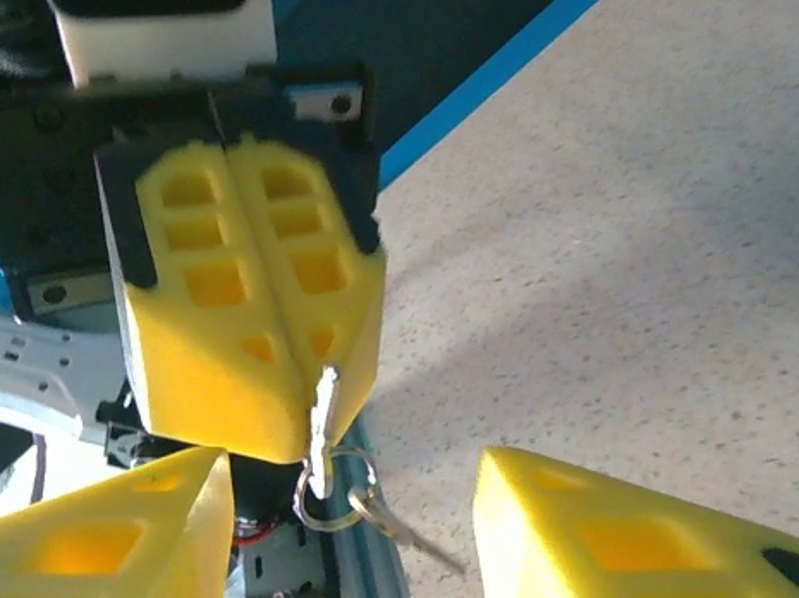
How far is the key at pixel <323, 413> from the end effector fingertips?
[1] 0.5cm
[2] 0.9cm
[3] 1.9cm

3

